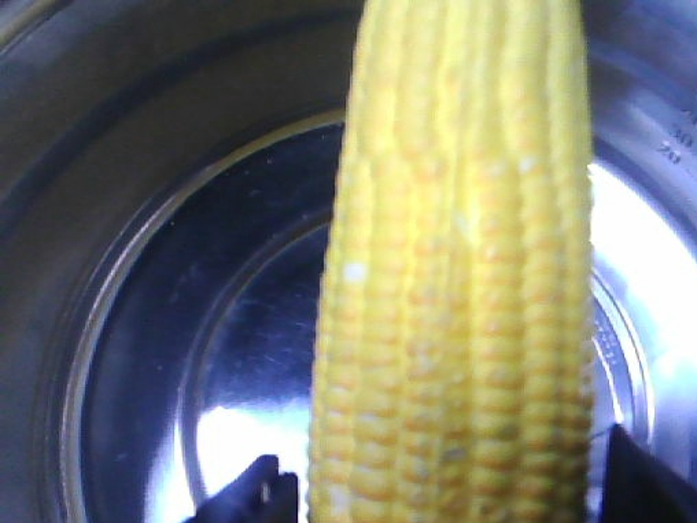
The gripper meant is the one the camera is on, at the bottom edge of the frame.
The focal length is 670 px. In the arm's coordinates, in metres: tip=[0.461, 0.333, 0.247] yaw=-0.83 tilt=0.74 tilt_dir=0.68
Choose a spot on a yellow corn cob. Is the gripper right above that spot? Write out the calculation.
Yellow corn cob: pixel (453, 387)
Going straight down, the gripper lands at: (451, 499)
Error right in the image: about -0.001 m
Error up in the image: about 0.012 m
Image right, in the arm's axes = (cos(yaw), sin(yaw)) = (cos(-0.83), sin(-0.83)) = (0.675, -0.738)
Image up, in the arm's axes = (-sin(yaw), cos(yaw)) = (0.738, 0.675)
Move = error right * image right + error up * image up = -0.001 * (0.675, -0.738) + 0.012 * (0.738, 0.675) = (0.008, 0.009) m
New position = tip + move = (0.461, 0.333) + (0.008, 0.009) = (0.469, 0.342) m
Distance to move = sqrt(0.008^2 + 0.009^2) = 0.012 m
Lined up (within 0.02 m)? 0.012 < 0.02, so yes
